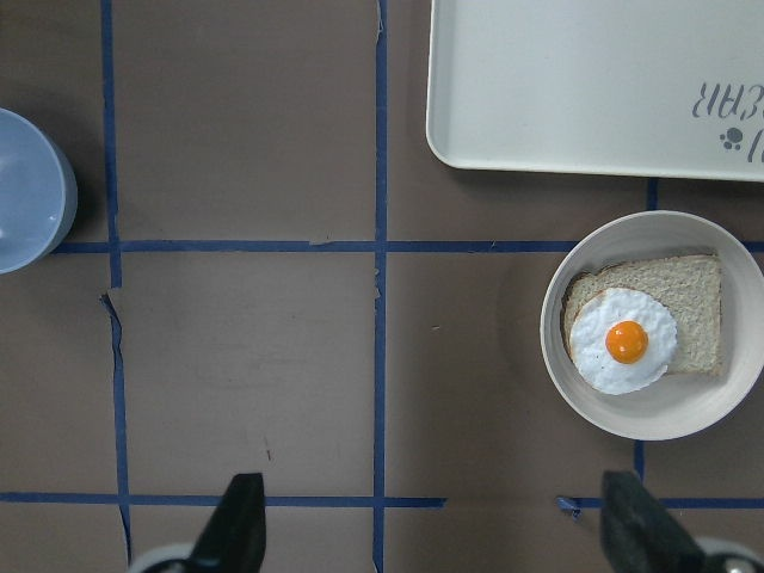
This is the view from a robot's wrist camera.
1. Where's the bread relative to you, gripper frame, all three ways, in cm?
That's 24.7 centimeters right, 2.8 centimeters up and 32.1 centimeters forward.
